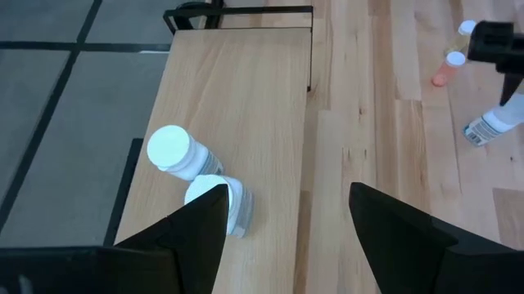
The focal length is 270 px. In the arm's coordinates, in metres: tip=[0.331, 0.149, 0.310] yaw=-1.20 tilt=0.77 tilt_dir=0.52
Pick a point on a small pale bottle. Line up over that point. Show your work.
Small pale bottle: pixel (455, 58)
Where the gripper would land: (302, 246)
Gap right in the image ≈ 0.256 m
Gap up in the image ≈ 0.269 m
Image right, in the arm's axes = (cos(yaw), sin(yaw)) = (cos(-1.20), sin(-1.20)) = (0.362, -0.932)
Image up, in the arm's axes = (-sin(yaw), cos(yaw)) = (0.932, 0.362)
Move = gap right × image right + gap up × image up = 0.256 × (0.362, -0.932) + 0.269 × (0.932, 0.362) = (0.343, -0.141) m
Goal = tip + move = (0.331, 0.149) + (0.343, -0.141) = (0.674, 0.008) m
Length of the move = √(0.343² + (-0.141)²) = 0.371 m
Lined up already (within 0.02 m)? 0.371 ≥ 0.02, so no
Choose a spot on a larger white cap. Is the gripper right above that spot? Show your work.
Larger white cap: pixel (169, 141)
Where the gripper would land: (302, 246)
Gap right in the image ≈ -0.102 m
Gap up in the image ≈ 0.070 m
Image right, in the arm's axes = (cos(yaw), sin(yaw)) = (cos(-1.20), sin(-1.20)) = (0.362, -0.932)
Image up, in the arm's axes = (-sin(yaw), cos(yaw)) = (0.932, 0.362)
Move = gap right × image right + gap up × image up = -0.102 × (0.362, -0.932) + 0.070 × (0.932, 0.362) = (0.028, 0.120) m
Goal = tip + move = (0.331, 0.149) + (0.028, 0.120) = (0.359, 0.269) m
Length of the move = √(0.028² + 0.120²) = 0.123 m
Lined up (within 0.02 m)? 0.123 ≥ 0.02, so no
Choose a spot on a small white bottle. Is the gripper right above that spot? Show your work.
Small white bottle: pixel (503, 118)
Where the gripper would land: (302, 246)
Gap right in the image ≈ 0.282 m
Gap up in the image ≈ 0.156 m
Image right, in the arm's axes = (cos(yaw), sin(yaw)) = (cos(-1.20), sin(-1.20)) = (0.362, -0.932)
Image up, in the arm's axes = (-sin(yaw), cos(yaw)) = (0.932, 0.362)
Move = gap right × image right + gap up × image up = 0.282 × (0.362, -0.932) + 0.156 × (0.932, 0.362) = (0.247, -0.206) m
Goal = tip + move = (0.331, 0.149) + (0.247, -0.206) = (0.578, -0.057) m
Length of the move = √(0.247² + (-0.206)²) = 0.322 m
Lined up (within 0.02 m)? 0.322 ≥ 0.02, so no
